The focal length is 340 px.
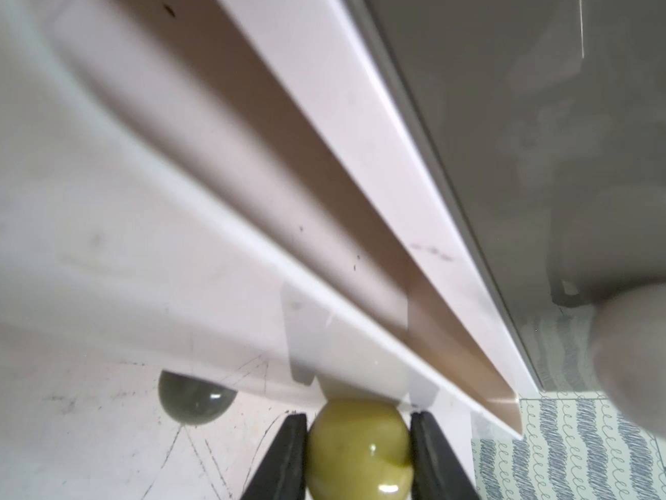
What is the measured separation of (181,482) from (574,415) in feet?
2.097

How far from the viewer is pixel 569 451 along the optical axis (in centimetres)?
54.8

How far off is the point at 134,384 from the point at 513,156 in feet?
0.542

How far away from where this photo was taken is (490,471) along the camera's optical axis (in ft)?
1.985

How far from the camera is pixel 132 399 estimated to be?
150mm

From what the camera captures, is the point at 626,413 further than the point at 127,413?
No

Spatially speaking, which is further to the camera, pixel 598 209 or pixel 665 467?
pixel 665 467

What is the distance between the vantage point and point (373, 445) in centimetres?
8.4

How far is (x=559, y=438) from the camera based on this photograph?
1.839 ft

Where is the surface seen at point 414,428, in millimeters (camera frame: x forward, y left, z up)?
(88, -21, -43)

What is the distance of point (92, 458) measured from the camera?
0.136 metres

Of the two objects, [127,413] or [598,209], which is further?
[127,413]

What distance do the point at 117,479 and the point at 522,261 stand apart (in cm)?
16.3

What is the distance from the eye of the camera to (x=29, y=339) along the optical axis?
4.97 inches

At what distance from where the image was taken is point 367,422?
8.7cm

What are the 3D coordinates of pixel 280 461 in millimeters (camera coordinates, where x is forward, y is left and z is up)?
(77, 11, -43)

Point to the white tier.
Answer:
[34, 207]
